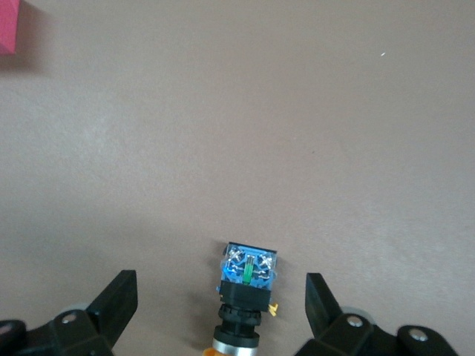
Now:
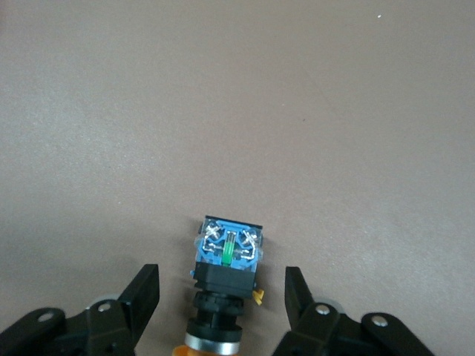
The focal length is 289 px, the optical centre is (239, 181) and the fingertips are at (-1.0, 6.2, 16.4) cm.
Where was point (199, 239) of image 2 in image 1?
[224, 262]
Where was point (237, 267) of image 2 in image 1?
[255, 285]
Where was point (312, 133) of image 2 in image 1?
[320, 164]
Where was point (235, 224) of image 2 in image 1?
[254, 249]
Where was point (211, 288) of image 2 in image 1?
[234, 302]
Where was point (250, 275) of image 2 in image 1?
[266, 292]
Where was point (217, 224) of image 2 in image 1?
[239, 249]
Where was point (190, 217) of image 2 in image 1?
[214, 239]
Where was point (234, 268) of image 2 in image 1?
[253, 286]
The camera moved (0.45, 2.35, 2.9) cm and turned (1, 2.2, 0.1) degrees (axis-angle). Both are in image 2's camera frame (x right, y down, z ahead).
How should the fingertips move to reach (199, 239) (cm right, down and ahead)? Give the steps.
In image 1: (224, 262)
Lens distortion: small
Corrected for the turn = (224, 262) rotated by (-1, -2.2, -0.1) degrees = (213, 268)
Disparity in y = 268 - 239 = 29 px
Pixels from centre = 268 - 181 = 87 px
Depth = (focal length * move down - pixels from centre * move ahead) / disparity = (289 * 2.35 - 87 * 2.9) / 29 = (679.15 - 252.3) / 29 = 426.85 / 29 = 14.7 cm
Right of the camera = (x - centre x) * depth / focal length = (199 - 239) * 14.7 / 289 = -2.0 cm
Down from the camera = (y - centre y) * depth / focal length = (239 - 181) * 14.7 / 289 = 3.0 cm
Offset = (right, down, depth) - fingertips = (-2.0, 3.0, 14.7) - (-1.0, 6.2, 16.4) = (-1.0, -3.2, -1.7) cm
Between the fingers? no
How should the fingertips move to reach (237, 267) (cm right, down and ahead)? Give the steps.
In image 1: (255, 285)
Lens distortion: small
Corrected for the turn = (255, 285) rotated by (-1, -2.2, -0.1) degrees = (244, 291)
Disparity in y = 291 - 267 = 24 px
Pixels from centre = 291 - 181 = 110 px
Depth = (focal length * move down - pixels from centre * move ahead) / disparity = (289 * 2.35 - 110 * 2.9) / 24 = (679.15 - 319) / 24 = 360.15 / 24 = 15.0 cm
Right of the camera = (x - centre x) * depth / focal length = (237 - 239) * 15.0 / 289 = -0.1 cm
Down from the camera = (y - centre y) * depth / focal length = (267 - 181) * 15.0 / 289 = 4.5 cm
Offset = (right, down, depth) - fingertips = (-0.1, 4.5, 15.0) - (-1.0, 6.2, 16.4) = (0.9, -1.7, -1.4) cm
Between the fingers? no
